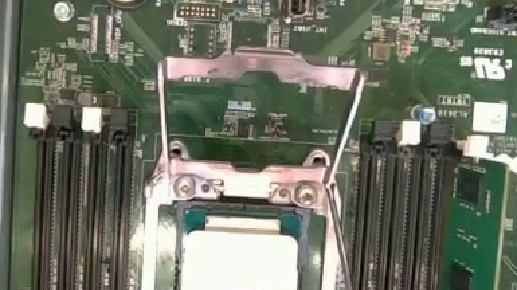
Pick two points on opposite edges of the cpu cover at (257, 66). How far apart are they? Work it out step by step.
Actual size ≈ 7.1 cm
Endpoints: (165, 61), (356, 72)
Size in the image = sqrt((356 - 165)^2 + (72 - 61)^2) = 191 px
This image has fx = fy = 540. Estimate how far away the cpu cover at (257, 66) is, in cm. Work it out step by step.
Distance = focal length * actual size / size in the image = 540 * 7.1 / 191 = 20.1 cm
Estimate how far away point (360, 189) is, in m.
0.206
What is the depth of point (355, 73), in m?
0.202
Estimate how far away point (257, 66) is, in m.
0.200
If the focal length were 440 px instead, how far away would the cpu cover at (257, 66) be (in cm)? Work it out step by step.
Distance = focal length * actual size / size in the image = 440 * 7.1 / 191 = 16.4 cm
